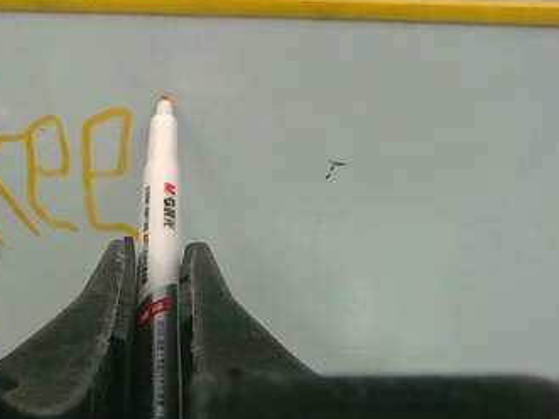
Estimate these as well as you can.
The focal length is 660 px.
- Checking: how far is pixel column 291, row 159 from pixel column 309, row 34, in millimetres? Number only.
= 39
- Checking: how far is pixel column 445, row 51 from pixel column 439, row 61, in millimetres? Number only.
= 3
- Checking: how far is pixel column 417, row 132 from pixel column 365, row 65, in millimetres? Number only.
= 25
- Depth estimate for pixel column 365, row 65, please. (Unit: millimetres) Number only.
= 188
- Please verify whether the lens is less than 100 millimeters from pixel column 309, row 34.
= no
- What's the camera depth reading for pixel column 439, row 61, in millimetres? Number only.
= 186
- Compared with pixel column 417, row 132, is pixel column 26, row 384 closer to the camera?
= yes
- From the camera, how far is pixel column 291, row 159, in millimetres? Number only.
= 204
